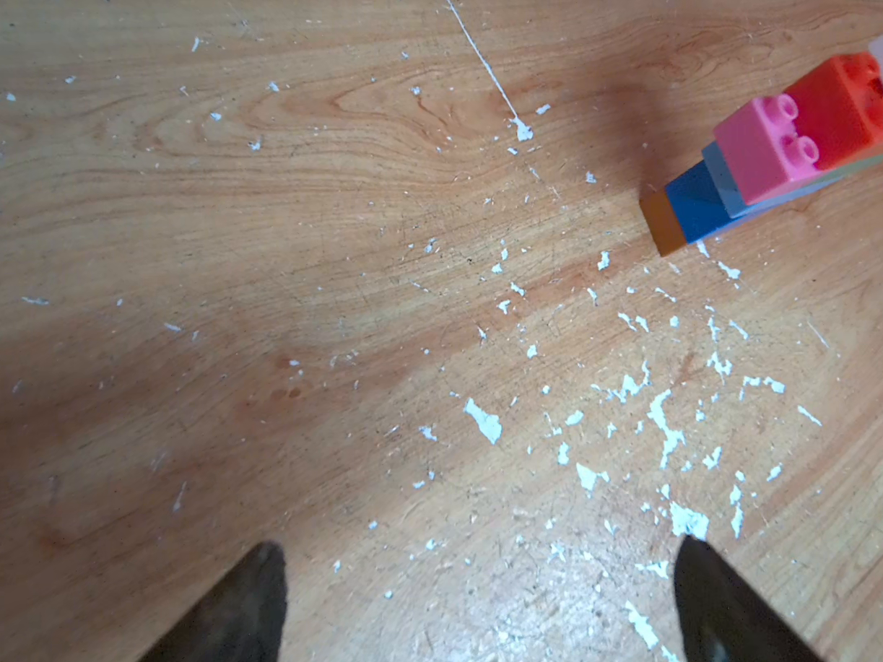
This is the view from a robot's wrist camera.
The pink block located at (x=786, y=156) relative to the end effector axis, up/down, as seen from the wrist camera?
Up: 4.8 centimetres
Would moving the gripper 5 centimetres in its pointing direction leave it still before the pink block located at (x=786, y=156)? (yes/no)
Yes
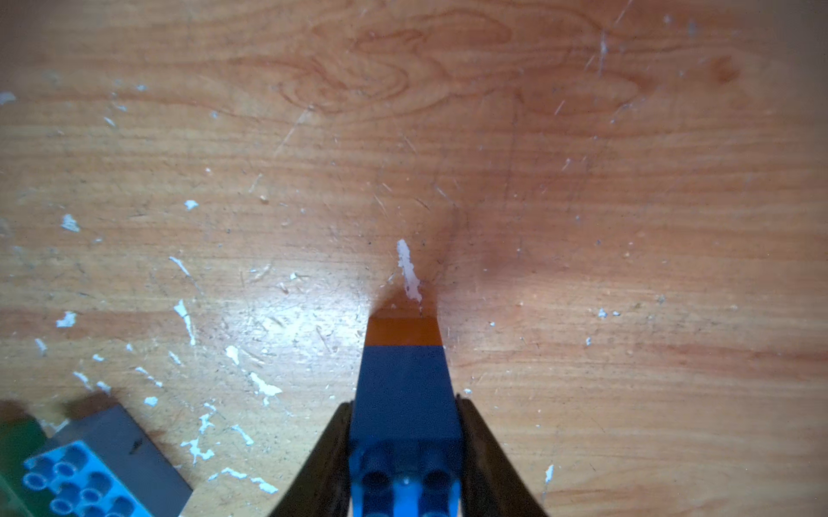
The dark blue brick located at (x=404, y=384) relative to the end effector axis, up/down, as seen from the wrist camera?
Up: 0.8 centimetres
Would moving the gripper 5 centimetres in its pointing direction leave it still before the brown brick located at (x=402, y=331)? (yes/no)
No
